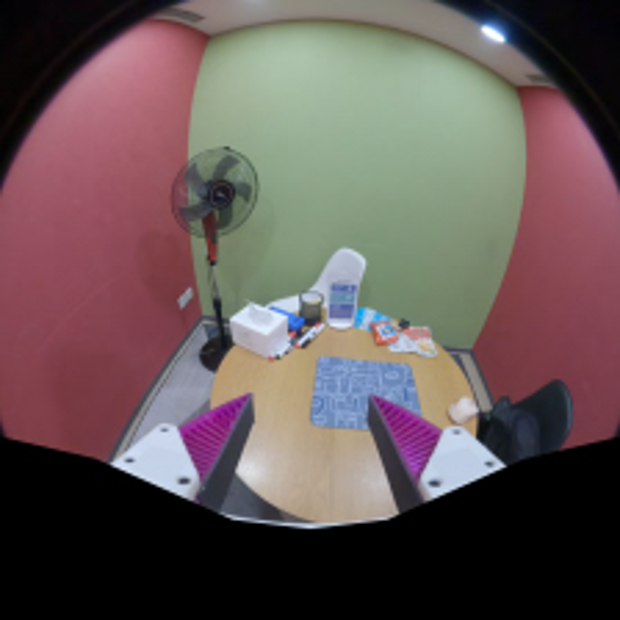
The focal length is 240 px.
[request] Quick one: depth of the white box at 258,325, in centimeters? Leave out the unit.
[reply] 70.7
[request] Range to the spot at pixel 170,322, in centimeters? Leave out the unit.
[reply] 149.2
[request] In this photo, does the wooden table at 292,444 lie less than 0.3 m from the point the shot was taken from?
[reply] no
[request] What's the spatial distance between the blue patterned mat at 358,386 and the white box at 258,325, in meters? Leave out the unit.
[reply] 0.338
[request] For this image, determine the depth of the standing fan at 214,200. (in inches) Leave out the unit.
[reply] 37.1
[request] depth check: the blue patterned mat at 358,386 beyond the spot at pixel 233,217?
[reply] no
